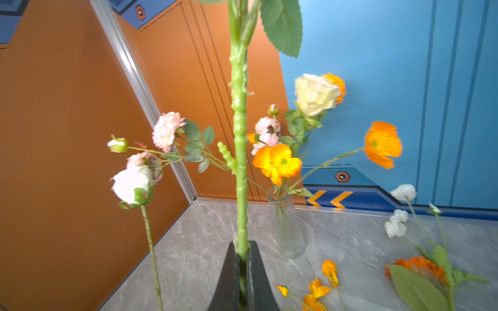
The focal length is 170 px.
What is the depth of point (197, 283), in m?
0.541
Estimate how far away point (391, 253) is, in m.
0.452
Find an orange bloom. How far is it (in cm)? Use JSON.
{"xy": [382, 143], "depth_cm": 24.2}
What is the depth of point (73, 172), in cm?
58.1
